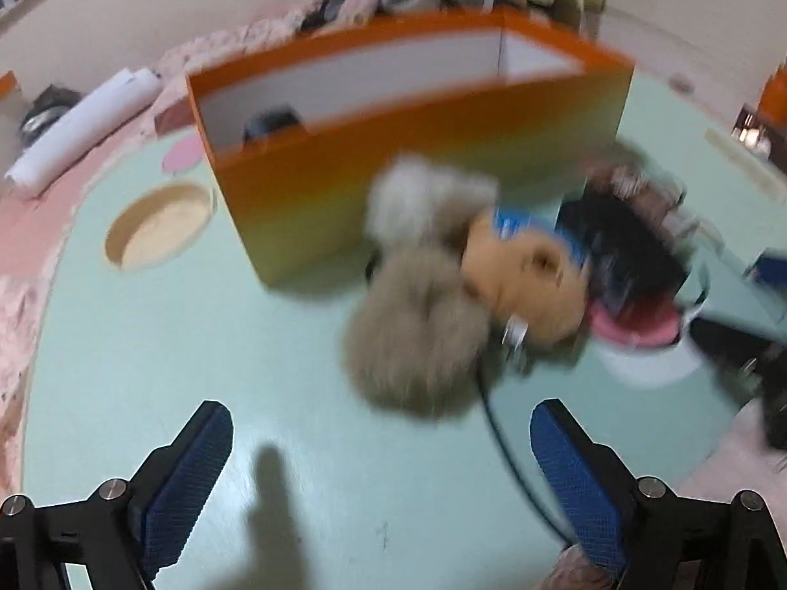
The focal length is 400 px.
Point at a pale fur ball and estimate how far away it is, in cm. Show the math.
Location: (415, 337)
Opposite edges: (362, 300), (475, 362)
Size in pixels = sqrt((475 - 362)^2 + (362 - 300)^2) = 129 px
Physical size ≈ 4.0 cm
Depth = focal length * physical size / size in pixels = 400 * 4.0 / 129 = 12.4 cm
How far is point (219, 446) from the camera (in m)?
0.097
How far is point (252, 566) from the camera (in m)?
0.097
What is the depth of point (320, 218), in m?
0.161
